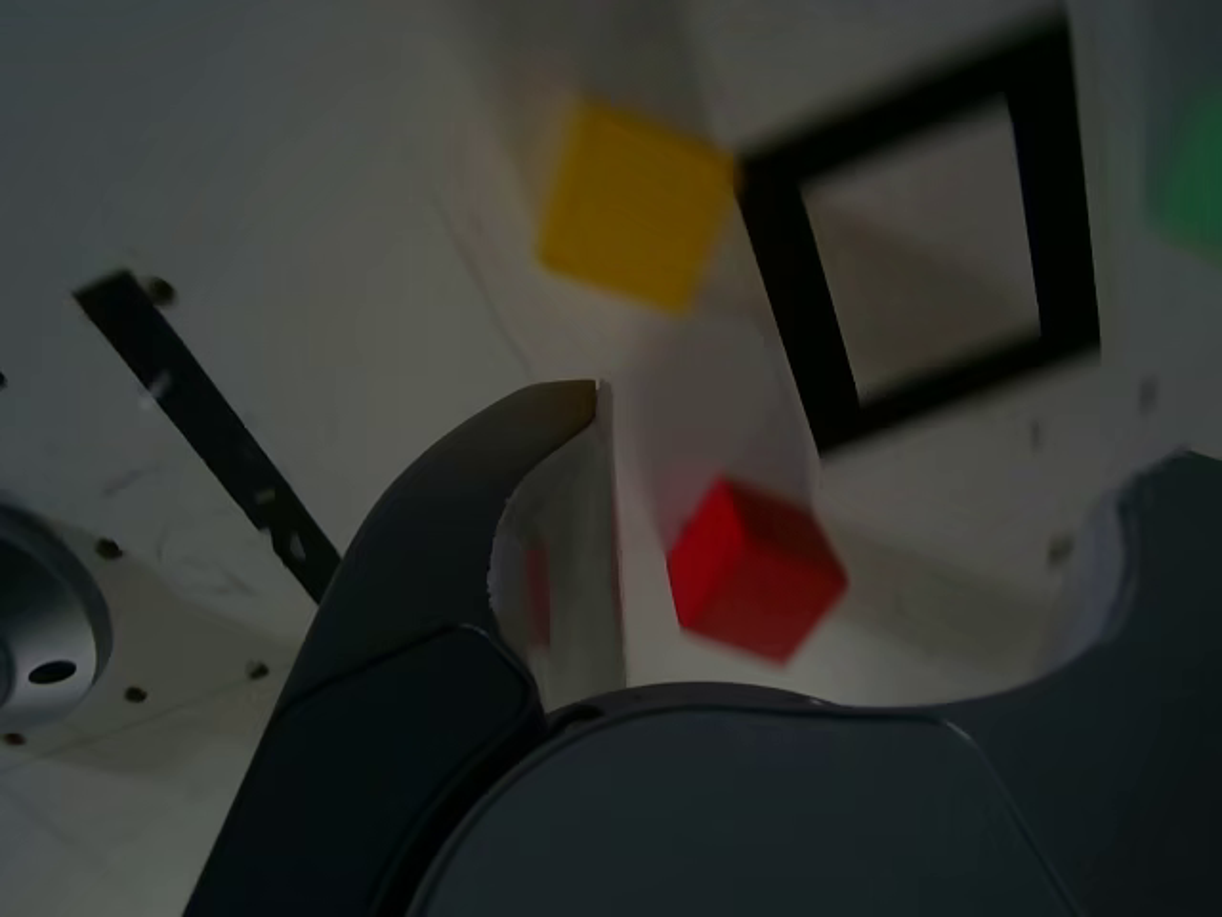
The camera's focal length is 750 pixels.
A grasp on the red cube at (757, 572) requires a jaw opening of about 5.7 cm.
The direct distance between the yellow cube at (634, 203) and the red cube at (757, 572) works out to 12.3 cm.
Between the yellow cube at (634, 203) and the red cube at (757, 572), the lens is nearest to the yellow cube.
